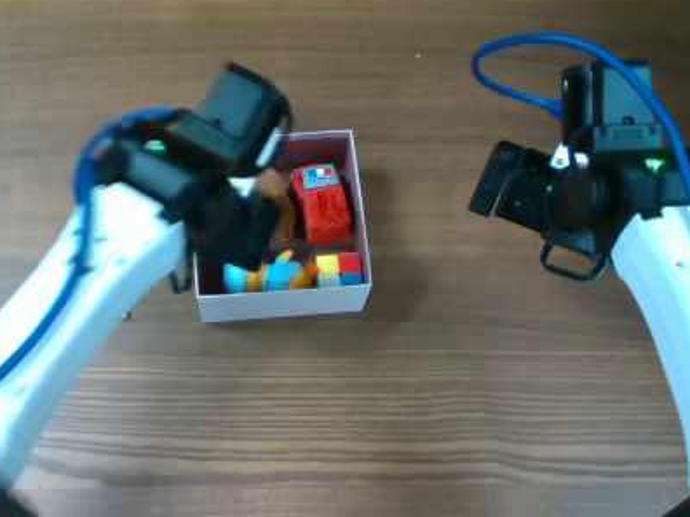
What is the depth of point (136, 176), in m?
0.488
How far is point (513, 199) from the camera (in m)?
0.701
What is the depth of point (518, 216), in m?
0.702
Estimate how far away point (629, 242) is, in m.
0.512
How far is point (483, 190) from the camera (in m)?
0.727
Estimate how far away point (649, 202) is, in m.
0.503
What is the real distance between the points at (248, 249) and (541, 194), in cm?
25.5
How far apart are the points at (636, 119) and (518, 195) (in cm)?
14.1
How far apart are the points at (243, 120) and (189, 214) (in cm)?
9.4
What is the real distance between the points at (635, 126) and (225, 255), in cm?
32.8
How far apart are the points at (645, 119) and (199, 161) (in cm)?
32.7
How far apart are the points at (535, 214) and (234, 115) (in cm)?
30.3
